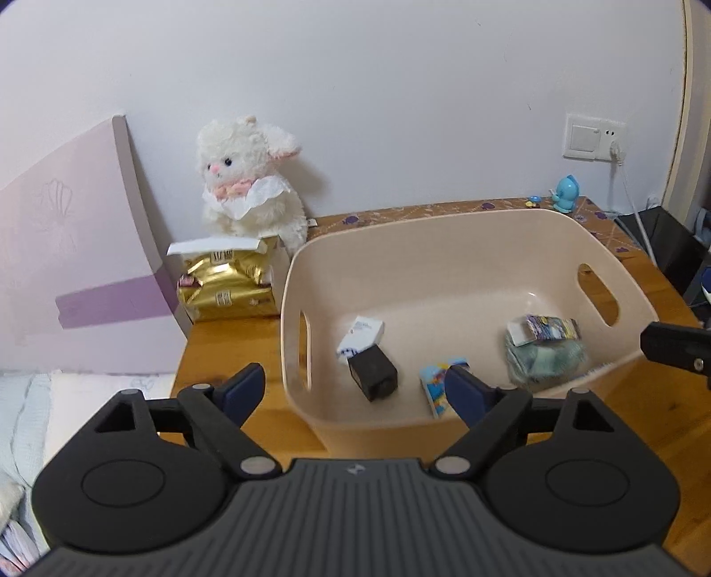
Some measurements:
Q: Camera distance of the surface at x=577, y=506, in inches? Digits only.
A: 1.6
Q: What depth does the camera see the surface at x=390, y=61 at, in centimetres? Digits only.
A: 42.4
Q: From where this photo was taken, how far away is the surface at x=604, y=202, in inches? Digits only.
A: 23.2
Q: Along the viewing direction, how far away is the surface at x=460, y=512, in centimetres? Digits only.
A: 4.6
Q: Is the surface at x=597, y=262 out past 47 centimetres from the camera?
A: No.
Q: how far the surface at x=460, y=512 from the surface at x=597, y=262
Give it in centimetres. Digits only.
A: 32.7
